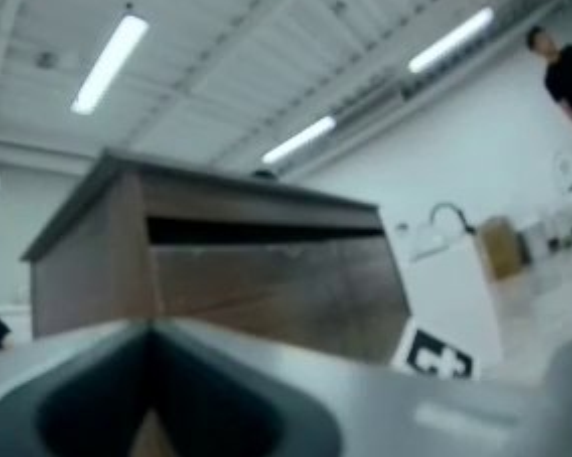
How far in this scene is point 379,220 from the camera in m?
0.86

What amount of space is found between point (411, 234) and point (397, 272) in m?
4.26

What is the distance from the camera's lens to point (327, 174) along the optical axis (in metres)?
5.38

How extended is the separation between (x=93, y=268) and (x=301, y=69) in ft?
11.86

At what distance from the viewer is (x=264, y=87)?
3438 mm

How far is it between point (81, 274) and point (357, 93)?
4.59 m

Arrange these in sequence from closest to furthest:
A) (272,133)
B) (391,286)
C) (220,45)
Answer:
(391,286) < (220,45) < (272,133)

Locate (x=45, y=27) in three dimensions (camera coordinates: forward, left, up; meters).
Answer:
(1.478, 1.715, 1.568)

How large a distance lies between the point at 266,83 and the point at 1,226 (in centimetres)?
339.2

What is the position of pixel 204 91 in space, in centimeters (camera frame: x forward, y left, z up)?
(308.8, 81.6, 151.6)

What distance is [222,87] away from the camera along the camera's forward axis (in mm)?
3157

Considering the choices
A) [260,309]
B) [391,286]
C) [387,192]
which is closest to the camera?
[260,309]

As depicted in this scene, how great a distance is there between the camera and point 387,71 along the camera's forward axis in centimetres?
399.4

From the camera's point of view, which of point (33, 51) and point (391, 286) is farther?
point (33, 51)

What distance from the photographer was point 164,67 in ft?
8.25

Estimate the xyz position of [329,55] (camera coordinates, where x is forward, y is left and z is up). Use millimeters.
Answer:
(3297, -612, 1895)

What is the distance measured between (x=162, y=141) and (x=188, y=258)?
3.95 metres

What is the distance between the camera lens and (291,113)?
13.456 ft

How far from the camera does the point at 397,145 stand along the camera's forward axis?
189.52 inches

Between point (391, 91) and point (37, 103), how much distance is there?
15.167ft

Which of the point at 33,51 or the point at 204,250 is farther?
the point at 33,51

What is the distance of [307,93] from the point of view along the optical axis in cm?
387.8

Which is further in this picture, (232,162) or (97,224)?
(232,162)
